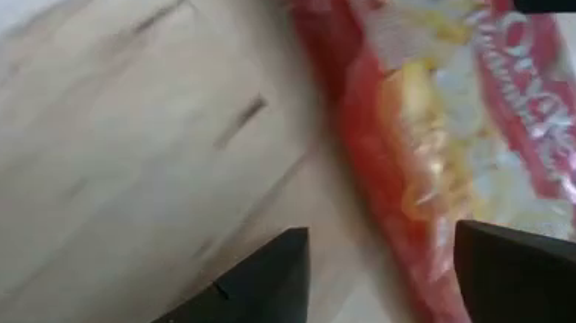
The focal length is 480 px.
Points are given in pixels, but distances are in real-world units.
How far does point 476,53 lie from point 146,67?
0.087m

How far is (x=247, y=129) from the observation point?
0.107 m

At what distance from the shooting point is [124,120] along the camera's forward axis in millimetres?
92

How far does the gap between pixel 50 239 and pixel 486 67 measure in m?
0.114

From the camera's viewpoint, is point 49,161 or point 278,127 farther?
point 278,127

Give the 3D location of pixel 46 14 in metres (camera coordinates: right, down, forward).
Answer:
(-0.041, -0.025, 0.086)

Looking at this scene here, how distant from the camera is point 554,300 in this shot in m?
0.063

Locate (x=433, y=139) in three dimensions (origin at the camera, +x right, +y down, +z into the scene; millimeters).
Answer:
(37, -6, 119)

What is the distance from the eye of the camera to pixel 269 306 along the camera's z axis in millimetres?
75

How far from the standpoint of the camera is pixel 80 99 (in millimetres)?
88

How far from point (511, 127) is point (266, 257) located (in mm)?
89

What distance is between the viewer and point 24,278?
8.1cm

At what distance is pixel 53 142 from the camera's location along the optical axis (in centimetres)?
8.5

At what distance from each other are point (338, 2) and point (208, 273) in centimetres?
6.6

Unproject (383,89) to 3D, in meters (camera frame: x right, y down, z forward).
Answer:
(0.023, -0.017, 0.113)

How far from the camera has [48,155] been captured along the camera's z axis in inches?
3.32

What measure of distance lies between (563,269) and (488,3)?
0.302 ft

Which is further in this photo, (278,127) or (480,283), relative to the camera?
(278,127)

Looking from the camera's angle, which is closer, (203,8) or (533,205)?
(203,8)

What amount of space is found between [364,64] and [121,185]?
0.194 feet

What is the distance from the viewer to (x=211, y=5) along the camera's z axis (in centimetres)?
10.4
